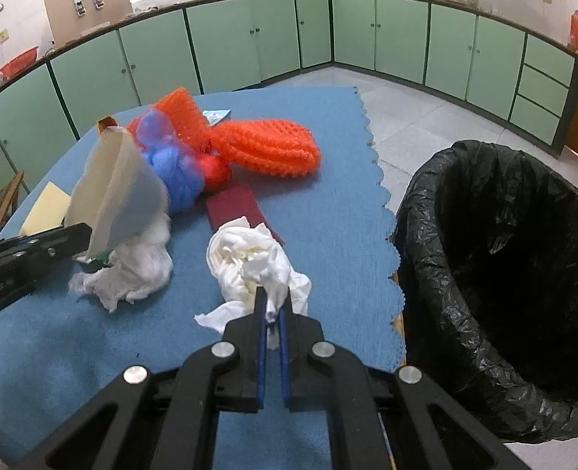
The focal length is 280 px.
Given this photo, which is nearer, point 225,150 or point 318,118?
point 225,150

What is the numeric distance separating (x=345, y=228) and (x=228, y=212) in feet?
0.33

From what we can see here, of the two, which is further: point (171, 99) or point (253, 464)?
point (171, 99)

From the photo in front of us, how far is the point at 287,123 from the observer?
28.6 centimetres

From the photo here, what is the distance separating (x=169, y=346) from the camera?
166 mm

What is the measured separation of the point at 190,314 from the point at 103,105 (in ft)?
5.29

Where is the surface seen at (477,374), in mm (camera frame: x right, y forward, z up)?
(114, 124, -83)

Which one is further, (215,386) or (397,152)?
(397,152)

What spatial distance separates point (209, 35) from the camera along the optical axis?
1.37 meters

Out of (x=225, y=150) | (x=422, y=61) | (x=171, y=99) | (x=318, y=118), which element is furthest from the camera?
(x=422, y=61)

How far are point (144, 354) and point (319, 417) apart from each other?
4.79 inches

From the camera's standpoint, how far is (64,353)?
15.4cm

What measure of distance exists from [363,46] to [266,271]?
2.43 m

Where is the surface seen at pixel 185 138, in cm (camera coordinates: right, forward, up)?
(-8.9, 22.2, 8.4)

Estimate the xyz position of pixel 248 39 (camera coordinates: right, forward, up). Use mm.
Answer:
(-259, 1553, 1335)

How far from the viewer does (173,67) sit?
136.2cm

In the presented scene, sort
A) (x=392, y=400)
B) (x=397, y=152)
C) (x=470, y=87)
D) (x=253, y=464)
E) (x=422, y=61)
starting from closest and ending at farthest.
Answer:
(x=392, y=400), (x=253, y=464), (x=397, y=152), (x=470, y=87), (x=422, y=61)

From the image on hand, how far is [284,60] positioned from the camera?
6.091 ft

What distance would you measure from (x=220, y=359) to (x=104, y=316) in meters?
0.17

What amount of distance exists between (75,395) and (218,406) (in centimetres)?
16.7

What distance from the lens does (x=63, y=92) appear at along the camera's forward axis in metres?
0.97

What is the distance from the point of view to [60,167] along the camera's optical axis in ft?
1.21

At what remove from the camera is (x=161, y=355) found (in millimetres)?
161
